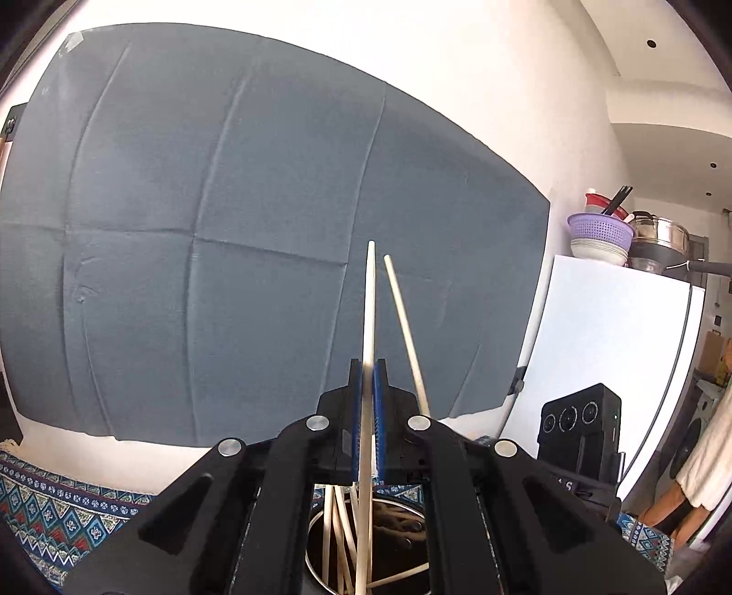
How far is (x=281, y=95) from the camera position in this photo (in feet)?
0.947

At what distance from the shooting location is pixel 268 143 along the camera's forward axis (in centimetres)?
30.1

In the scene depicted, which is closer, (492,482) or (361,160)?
(492,482)

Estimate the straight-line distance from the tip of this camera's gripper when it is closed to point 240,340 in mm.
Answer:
264

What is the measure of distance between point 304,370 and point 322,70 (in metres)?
0.441

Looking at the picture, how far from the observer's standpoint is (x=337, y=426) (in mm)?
81

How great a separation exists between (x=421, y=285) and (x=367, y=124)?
27.3 cm

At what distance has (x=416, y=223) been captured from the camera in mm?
437

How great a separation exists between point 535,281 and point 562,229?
0.785ft

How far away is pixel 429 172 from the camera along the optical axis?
0.427 metres

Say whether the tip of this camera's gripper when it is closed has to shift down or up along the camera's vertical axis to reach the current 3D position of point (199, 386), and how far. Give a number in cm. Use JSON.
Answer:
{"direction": "down", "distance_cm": 8.3}

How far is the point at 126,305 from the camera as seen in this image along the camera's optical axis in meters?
0.252

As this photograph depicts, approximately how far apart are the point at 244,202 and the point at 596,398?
41.1 cm

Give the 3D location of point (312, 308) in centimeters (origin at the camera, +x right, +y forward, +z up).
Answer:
(-7.2, 37.9, -1.3)

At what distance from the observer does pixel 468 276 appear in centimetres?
52.4

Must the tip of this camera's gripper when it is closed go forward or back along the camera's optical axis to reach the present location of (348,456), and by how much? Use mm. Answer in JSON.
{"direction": "back", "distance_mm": 60}

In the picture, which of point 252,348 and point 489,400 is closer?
point 252,348

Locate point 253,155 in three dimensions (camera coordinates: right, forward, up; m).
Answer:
(-0.137, 0.296, 0.175)

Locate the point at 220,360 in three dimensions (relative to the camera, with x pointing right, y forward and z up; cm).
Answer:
(-19.0, 32.9, -8.1)

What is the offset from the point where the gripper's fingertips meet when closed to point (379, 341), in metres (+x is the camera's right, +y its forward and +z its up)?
(0.023, 0.316, -0.034)

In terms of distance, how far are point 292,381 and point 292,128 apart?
1.149 ft

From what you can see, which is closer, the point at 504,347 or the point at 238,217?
the point at 238,217

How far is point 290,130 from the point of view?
30.9 centimetres

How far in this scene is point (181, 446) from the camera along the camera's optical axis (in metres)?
0.319

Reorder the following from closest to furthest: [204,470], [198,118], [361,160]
1. [204,470]
2. [198,118]
3. [361,160]

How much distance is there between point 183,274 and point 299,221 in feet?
0.532

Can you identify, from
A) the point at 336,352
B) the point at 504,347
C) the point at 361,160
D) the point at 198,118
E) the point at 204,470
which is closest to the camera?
the point at 204,470
